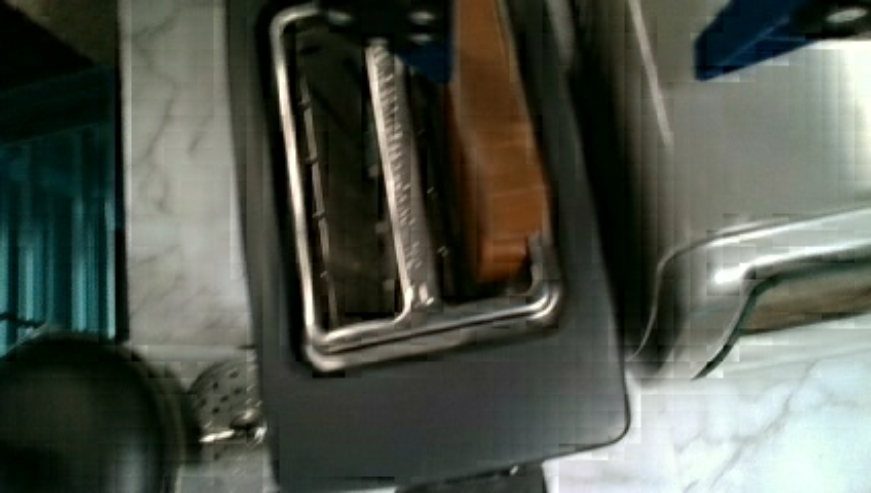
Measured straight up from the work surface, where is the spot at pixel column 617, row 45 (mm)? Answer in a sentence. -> It's 190 mm up.
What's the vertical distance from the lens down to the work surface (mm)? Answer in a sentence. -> It's 409 mm up.
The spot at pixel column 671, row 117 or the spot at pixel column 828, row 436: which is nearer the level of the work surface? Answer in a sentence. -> It's the spot at pixel column 828, row 436.
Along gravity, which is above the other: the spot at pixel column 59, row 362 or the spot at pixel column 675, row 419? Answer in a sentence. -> The spot at pixel column 59, row 362 is higher.
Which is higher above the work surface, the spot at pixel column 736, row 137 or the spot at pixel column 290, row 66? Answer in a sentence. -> The spot at pixel column 736, row 137 is higher.
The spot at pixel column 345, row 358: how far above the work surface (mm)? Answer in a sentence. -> It's 174 mm up.
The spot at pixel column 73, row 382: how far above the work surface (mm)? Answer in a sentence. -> Its height is 195 mm.
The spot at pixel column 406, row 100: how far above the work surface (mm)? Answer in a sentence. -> It's 183 mm up.
